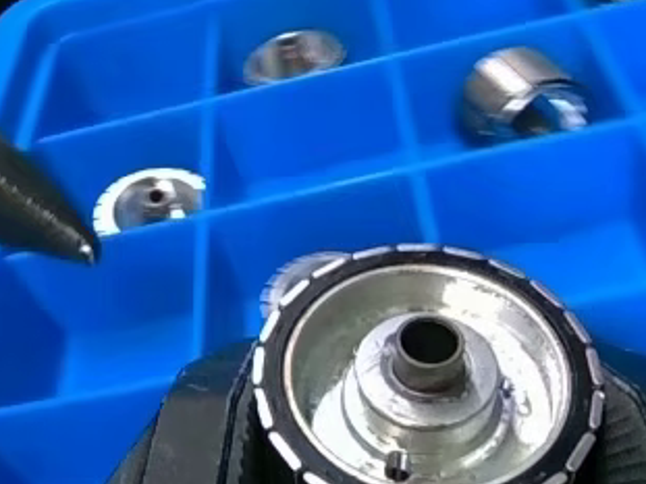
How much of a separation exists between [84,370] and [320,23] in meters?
0.13

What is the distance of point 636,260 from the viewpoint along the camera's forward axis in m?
0.20

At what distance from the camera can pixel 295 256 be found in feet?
0.69

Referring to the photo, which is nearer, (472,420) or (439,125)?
(472,420)

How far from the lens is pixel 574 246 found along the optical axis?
0.692 feet

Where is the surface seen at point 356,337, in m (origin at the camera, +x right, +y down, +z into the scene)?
(0.004, 0.010, 0.087)

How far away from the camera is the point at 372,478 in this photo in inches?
2.94

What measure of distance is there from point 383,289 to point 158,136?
16.2cm

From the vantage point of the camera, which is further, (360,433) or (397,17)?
(397,17)

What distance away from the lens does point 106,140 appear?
0.781ft

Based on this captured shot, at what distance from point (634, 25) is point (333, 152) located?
3.58 inches

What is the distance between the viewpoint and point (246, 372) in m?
0.09

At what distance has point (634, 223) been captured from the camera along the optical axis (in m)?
0.21

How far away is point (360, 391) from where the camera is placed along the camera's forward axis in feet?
0.26

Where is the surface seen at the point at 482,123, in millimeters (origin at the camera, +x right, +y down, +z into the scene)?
(43, -31, 220)

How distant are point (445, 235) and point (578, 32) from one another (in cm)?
7.0

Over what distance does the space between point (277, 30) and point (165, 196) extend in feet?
0.24

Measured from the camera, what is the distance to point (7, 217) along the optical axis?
0.14 metres

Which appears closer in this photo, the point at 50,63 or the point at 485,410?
the point at 485,410

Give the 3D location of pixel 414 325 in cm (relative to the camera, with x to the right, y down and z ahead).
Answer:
(0.9, 0.8, 8.0)
